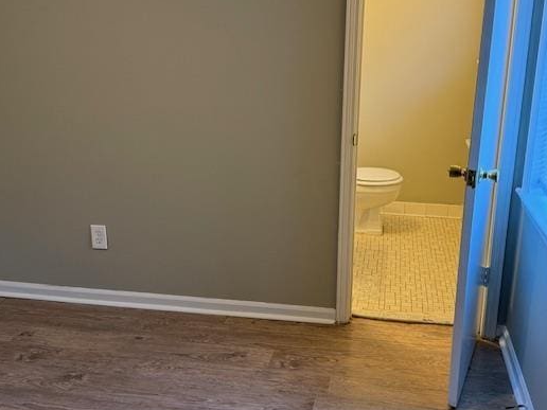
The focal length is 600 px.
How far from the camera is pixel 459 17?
382 centimetres

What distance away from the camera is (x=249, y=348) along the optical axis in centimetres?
257

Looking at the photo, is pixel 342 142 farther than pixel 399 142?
No

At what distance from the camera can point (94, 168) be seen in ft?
9.13

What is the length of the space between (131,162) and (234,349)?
95 cm

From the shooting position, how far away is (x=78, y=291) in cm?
299

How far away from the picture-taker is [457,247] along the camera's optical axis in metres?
3.68

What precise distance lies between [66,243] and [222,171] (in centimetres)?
88

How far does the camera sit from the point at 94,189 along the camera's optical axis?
9.23 feet

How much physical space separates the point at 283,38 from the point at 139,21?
2.03ft

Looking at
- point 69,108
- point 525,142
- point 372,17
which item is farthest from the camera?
point 372,17

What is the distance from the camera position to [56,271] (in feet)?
9.81

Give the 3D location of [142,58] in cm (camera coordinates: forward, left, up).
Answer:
(259, 56, 63)

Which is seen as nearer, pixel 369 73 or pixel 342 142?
pixel 342 142

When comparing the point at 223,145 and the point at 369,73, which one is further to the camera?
the point at 369,73

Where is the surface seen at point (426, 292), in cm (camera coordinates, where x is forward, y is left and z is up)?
(305, -78, -45)

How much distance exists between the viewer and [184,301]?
2.88 metres

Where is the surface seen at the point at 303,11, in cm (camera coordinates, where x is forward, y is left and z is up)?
(240, -12, 77)

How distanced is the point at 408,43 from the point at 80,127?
88.3 inches

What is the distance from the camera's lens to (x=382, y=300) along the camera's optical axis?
297 centimetres

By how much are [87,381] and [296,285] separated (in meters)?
0.97

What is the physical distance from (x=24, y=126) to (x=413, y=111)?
2.45 meters

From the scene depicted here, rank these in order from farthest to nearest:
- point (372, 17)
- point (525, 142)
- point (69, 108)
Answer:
point (372, 17), point (69, 108), point (525, 142)
